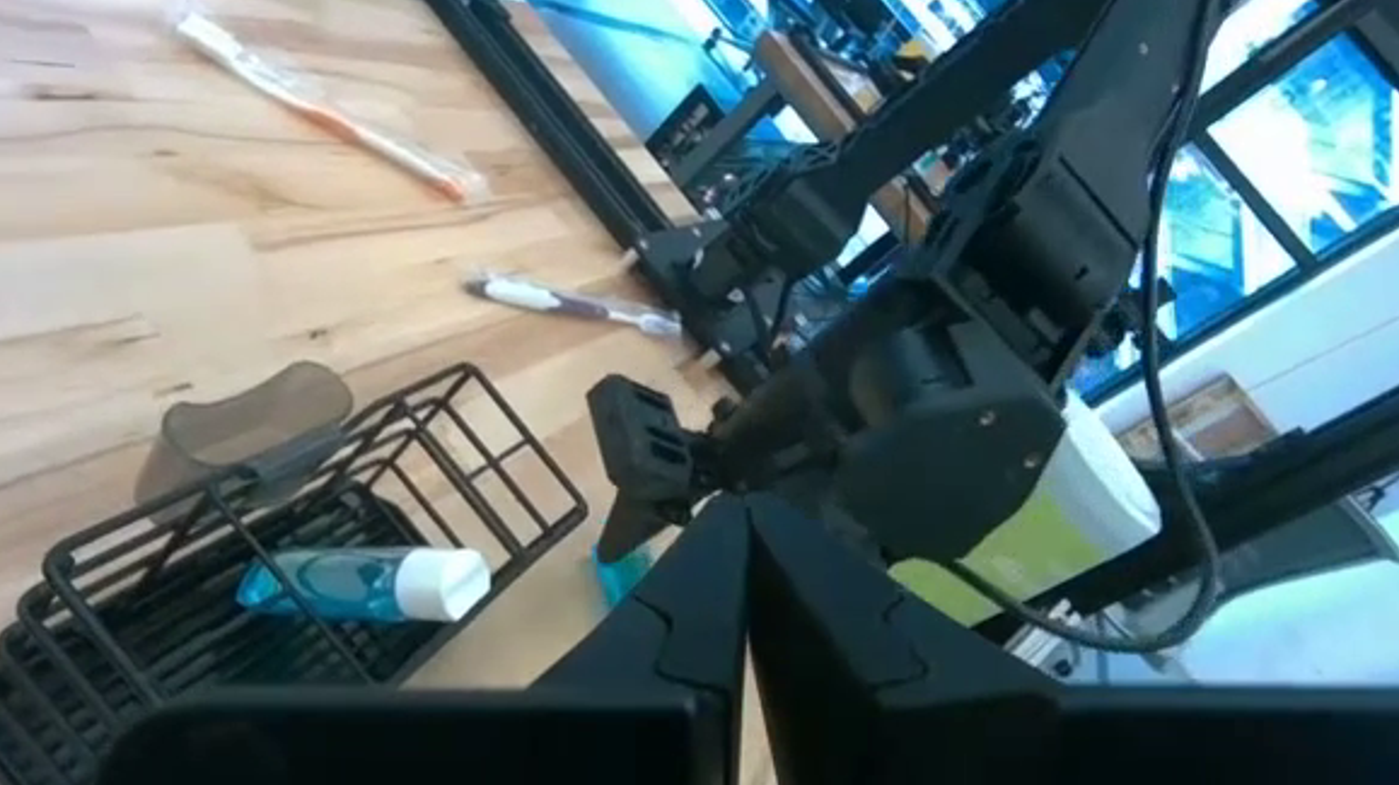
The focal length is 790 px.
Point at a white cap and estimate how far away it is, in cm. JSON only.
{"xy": [440, 576], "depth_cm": 24.3}
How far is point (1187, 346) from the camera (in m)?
4.026
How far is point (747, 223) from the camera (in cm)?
61.3
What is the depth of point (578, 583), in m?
0.411
